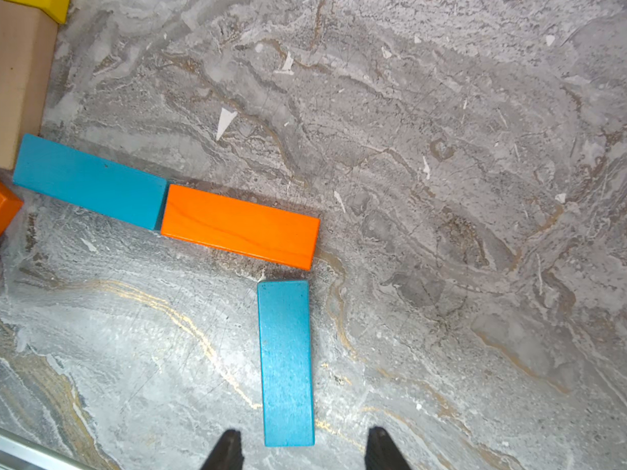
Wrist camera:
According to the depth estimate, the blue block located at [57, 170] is 20 centimetres from the camera.
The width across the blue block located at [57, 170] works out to 3 centimetres.
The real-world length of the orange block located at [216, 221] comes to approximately 9 centimetres.
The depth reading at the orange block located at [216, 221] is 20 centimetres.
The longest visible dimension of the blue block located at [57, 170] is 9 centimetres.
